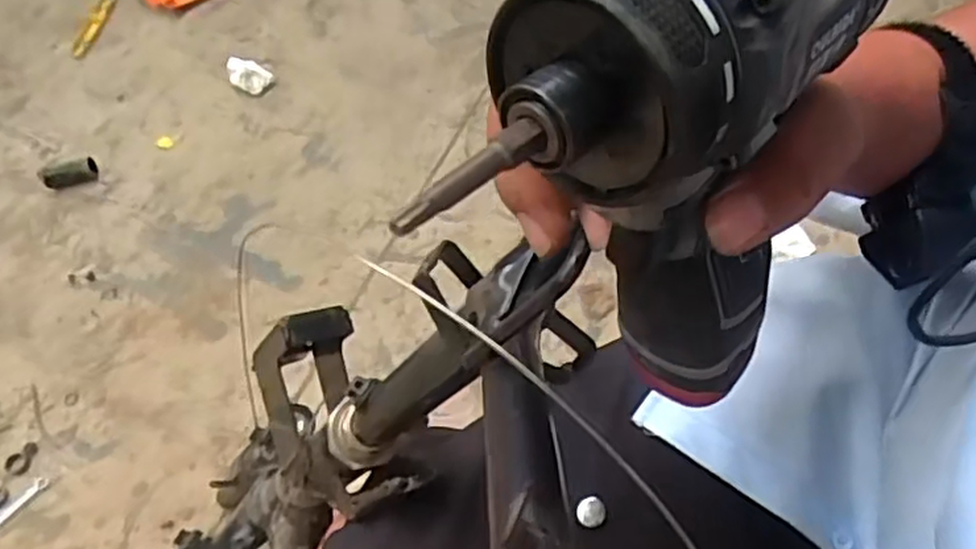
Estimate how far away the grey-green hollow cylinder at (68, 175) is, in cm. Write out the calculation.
Opposite edges: (41, 180), (98, 166)
True size ≈ 9.2 cm
Size in pixels = √((98 - 41)² + (180 - 166)²) = 59 px
Focal length ≈ 750 px
Depth = focal length × true size / size in pixels = 750 × 9.2 / 59 = 116.9 cm
